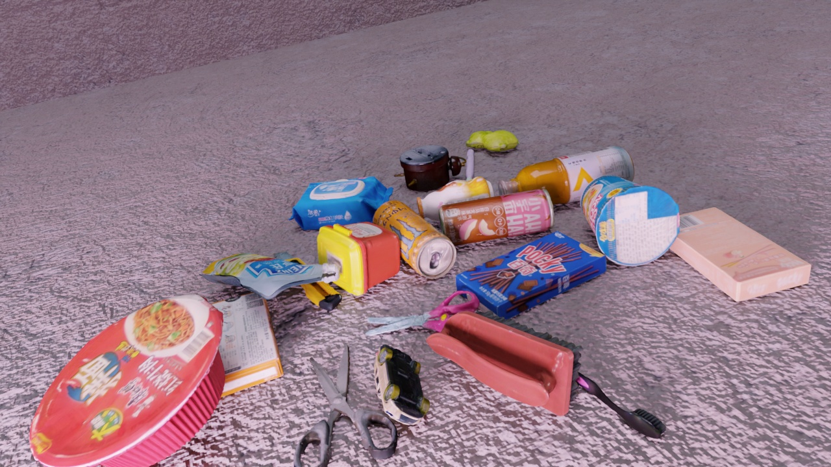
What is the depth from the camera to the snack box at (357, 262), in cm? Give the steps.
Edge pixels: (317, 258), (400, 258)
Real size parallel to the image plane ≈ 10.5 cm
Size in the image = 400 - 317 = 83 px
Focal length ≈ 600 px
Distance = focal length * real size / size in the image = 600 * 10.5 / 83 = 75.9 cm
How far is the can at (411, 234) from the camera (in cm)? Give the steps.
Edge pixels: (381, 205), (448, 272)
Real size parallel to the image plane ≈ 12.6 cm
Size in the image = sqrt((448 - 381)^2 + (272 - 205)^2) = 95 px
Distance = focal length * real size / size in the image = 600 * 12.6 / 95 = 79.6 cm
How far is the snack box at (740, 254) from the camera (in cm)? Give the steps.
Edge pixels: (681, 214), (799, 286)
Real size parallel to the image plane ≈ 15.7 cm
Size in the image = sqrt((799 - 681)^2 + (286 - 214)^2) = 138 px
Distance = focal length * real size / size in the image = 600 * 15.7 / 138 = 68.3 cm
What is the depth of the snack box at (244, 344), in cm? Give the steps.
Edge pixels: (231, 299), (252, 386)
Real size parallel to the image plane ≈ 10.2 cm
Size in the image = sqrt((252 - 231)^2 + (386 - 299)^2) = 89 px
Distance = focal length * real size / size in the image = 600 * 10.2 / 89 = 68.8 cm
